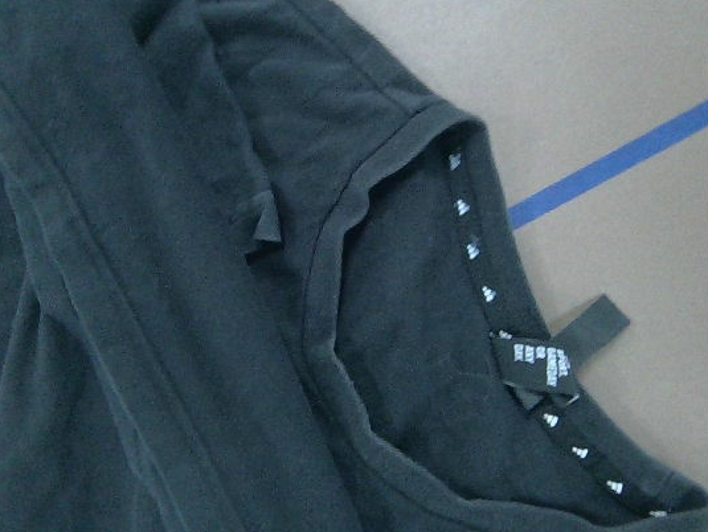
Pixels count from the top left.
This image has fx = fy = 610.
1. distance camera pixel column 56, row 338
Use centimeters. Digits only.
29.6
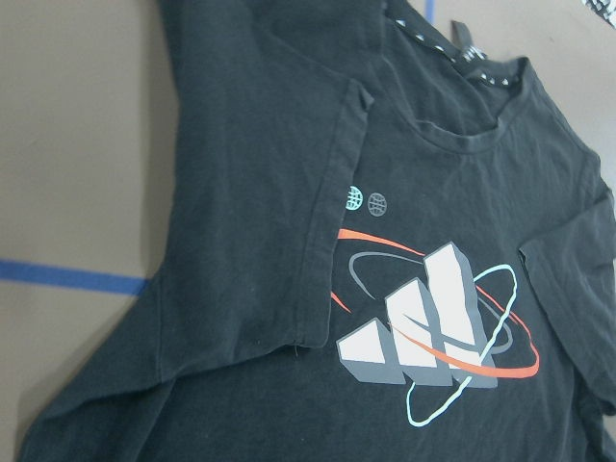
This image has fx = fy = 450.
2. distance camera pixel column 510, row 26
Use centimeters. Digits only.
45.1
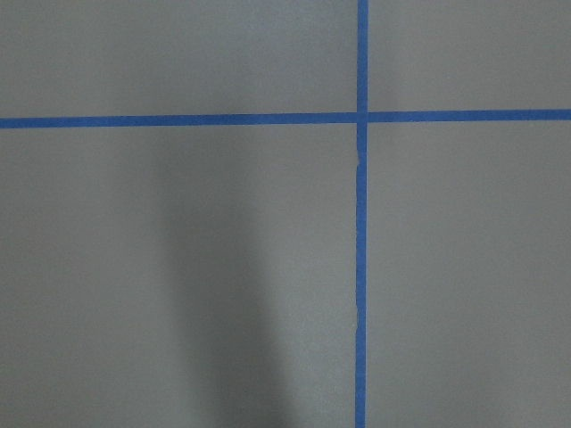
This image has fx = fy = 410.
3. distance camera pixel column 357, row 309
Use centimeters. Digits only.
40.2
